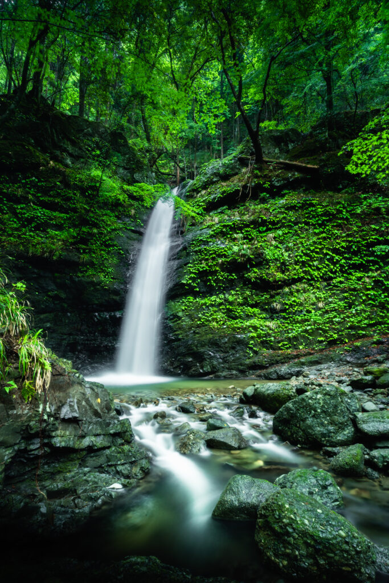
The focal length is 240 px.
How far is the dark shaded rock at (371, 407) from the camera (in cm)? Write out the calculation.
Edges: (361, 408), (378, 406)
Physical size ~ 25.7 cm
Size in the image = sqrt((378 - 361)**2 + (408 - 406)**2) = 17 px
Distance from the camera = focal length * physical size / size in the image = 240 * 25.7 / 17 = 362.8 cm
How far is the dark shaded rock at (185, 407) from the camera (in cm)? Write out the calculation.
Edges: (175, 408), (196, 408)
Physical size ~ 39.9 cm
Size in the image = 196 - 175 = 21 px
Distance from the camera = focal length * physical size / size in the image = 240 * 39.9 / 21 = 456.0 cm
